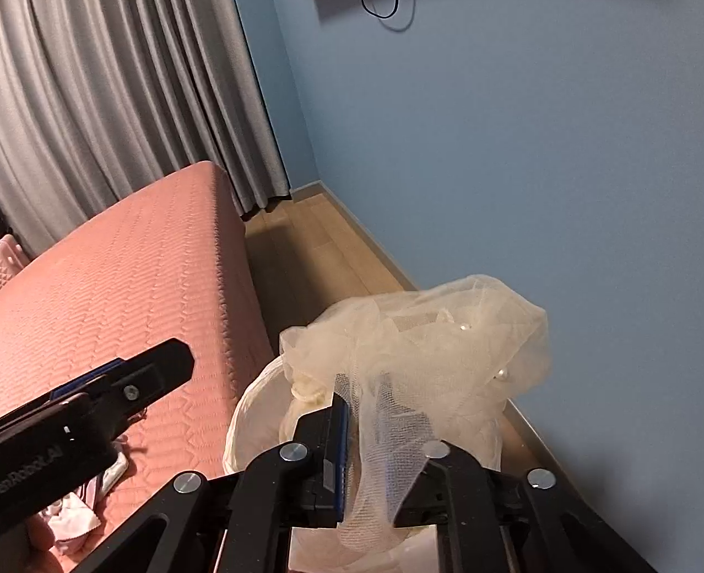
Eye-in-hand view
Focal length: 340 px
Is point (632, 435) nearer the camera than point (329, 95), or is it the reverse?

Point (632, 435), by the look of it.

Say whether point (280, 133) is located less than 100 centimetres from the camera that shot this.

no

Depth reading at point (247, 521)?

Estimated at 5.4 centimetres.

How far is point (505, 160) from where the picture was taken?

It's about 47.5 centimetres away.

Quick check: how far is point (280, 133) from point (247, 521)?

Best guess: 178.1 centimetres.

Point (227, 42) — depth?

Roughly 124.6 centimetres from the viewpoint.

